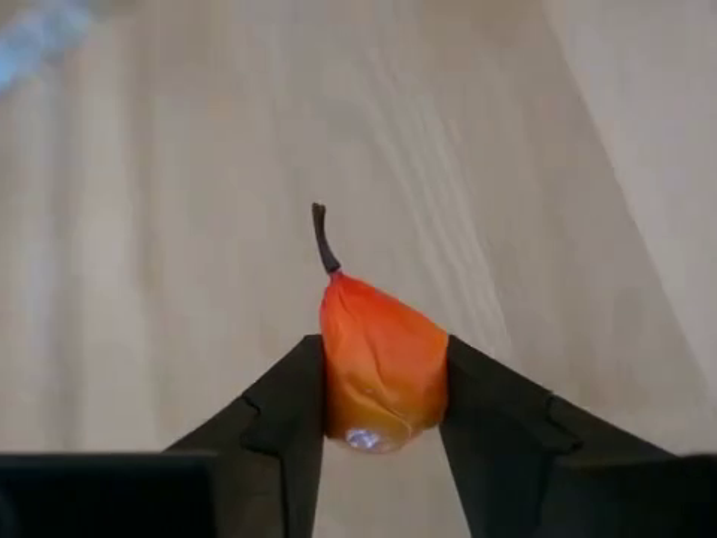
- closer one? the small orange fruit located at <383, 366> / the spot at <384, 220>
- Pretty sure it's the small orange fruit located at <383, 366>.
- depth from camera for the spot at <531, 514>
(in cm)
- Looks like 6.3 cm.
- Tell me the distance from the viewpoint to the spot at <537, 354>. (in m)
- About 0.151 m.
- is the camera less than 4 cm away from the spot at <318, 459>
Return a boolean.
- false
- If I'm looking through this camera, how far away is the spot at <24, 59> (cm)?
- Looks like 25.6 cm.
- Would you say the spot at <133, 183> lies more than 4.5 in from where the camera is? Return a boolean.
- true
